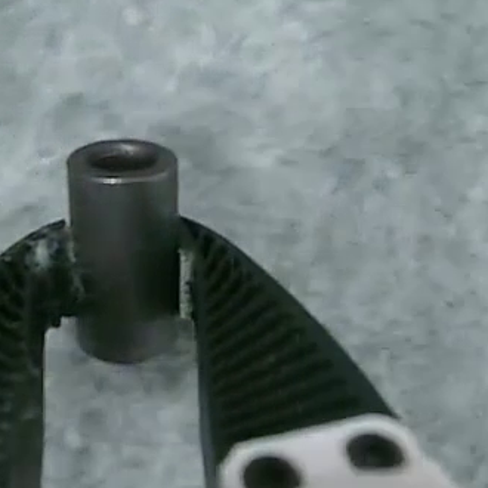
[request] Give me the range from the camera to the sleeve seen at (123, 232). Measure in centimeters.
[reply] Its depth is about 11 cm.
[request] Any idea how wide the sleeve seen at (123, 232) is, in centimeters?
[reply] About 2 cm.
